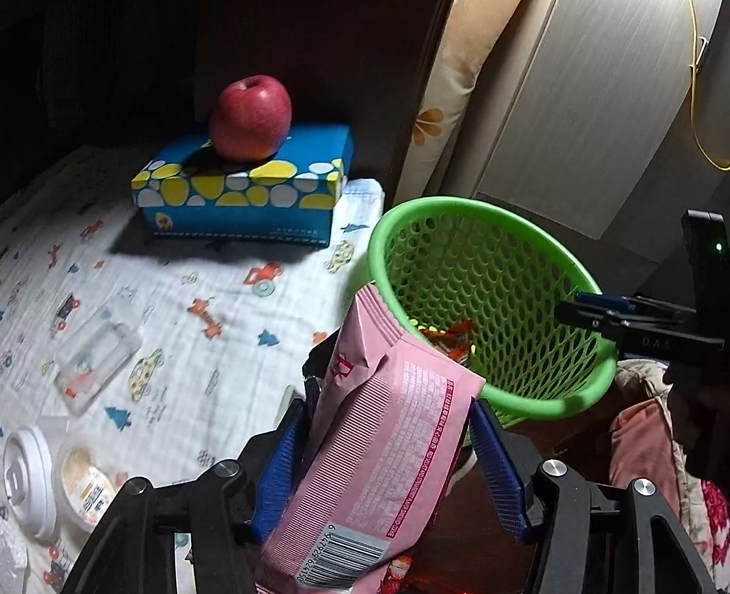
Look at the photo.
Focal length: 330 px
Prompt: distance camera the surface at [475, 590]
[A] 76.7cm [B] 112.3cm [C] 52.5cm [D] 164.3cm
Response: C

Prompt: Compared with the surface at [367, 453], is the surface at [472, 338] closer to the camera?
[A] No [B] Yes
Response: A

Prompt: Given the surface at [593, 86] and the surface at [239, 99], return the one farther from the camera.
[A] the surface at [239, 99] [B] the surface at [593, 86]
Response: B

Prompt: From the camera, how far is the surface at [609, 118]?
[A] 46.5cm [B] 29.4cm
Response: A

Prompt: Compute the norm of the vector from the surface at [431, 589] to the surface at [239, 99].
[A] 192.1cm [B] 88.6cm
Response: B

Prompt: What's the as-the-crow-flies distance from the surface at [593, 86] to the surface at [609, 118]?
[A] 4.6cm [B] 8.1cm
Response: B

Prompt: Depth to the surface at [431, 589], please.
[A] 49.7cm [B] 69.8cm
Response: A

